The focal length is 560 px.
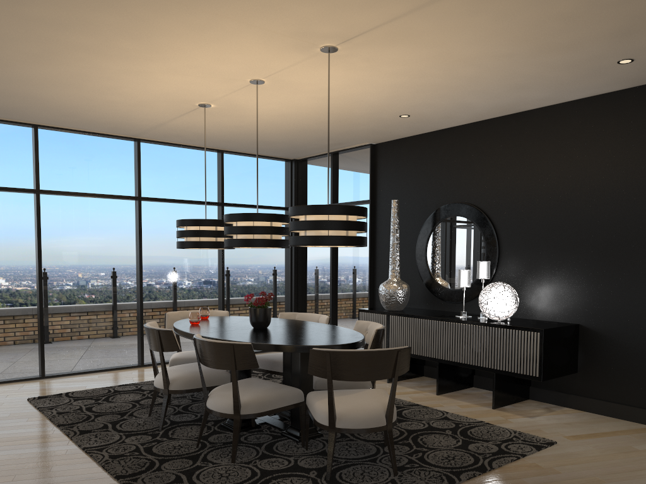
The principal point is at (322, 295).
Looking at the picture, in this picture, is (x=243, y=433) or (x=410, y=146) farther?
(x=410, y=146)

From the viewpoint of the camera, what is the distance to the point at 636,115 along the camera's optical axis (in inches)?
177

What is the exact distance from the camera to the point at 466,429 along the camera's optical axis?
4.32 meters

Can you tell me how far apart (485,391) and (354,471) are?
2.61 m

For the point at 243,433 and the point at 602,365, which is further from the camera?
the point at 602,365

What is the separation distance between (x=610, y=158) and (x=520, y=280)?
4.35ft

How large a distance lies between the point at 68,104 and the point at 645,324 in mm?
5384

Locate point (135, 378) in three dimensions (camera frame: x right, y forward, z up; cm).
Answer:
(-207, 614, -92)

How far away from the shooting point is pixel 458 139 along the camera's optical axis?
586 centimetres

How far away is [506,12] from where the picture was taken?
3167 millimetres

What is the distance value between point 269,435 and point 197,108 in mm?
3111

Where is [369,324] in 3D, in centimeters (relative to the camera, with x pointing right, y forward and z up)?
(39, 467, -25)

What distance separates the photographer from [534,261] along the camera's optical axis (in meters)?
5.23

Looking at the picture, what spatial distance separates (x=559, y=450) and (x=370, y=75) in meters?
3.08

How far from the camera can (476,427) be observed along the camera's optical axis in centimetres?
437

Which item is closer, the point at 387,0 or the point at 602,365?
the point at 387,0

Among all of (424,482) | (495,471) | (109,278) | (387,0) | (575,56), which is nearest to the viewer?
(387,0)

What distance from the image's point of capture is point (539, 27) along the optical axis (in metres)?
3.36

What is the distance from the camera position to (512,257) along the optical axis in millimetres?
5413

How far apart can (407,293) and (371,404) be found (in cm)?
273

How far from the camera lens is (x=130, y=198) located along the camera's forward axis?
6.55 m

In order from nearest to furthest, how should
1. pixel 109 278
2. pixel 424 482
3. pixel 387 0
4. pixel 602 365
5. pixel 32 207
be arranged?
1. pixel 387 0
2. pixel 424 482
3. pixel 602 365
4. pixel 32 207
5. pixel 109 278

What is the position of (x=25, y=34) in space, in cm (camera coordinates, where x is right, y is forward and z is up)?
(-188, 352, 165)
